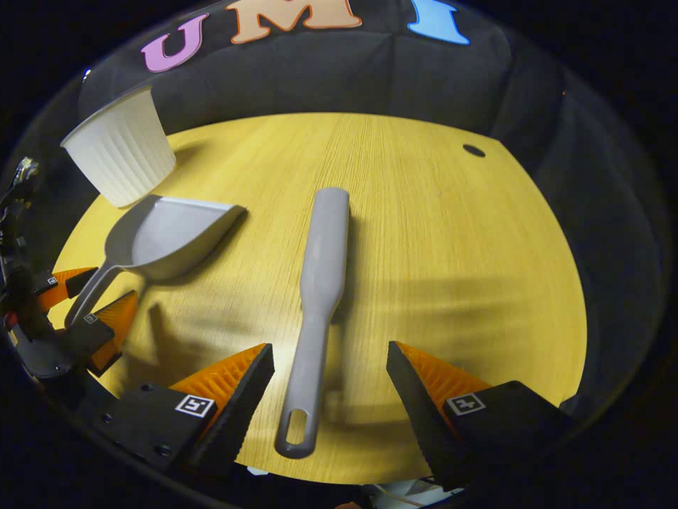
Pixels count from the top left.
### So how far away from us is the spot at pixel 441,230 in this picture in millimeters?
264 millimeters.

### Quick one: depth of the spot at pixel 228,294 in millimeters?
211 millimeters.

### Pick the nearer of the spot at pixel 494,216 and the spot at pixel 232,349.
The spot at pixel 232,349.

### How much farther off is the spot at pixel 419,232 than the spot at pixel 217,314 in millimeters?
61 millimeters.

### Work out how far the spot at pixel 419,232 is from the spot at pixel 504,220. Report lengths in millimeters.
161 millimeters.

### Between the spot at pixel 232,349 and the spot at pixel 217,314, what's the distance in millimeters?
44 millimeters.

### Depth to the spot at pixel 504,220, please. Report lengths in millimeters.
284 millimeters.

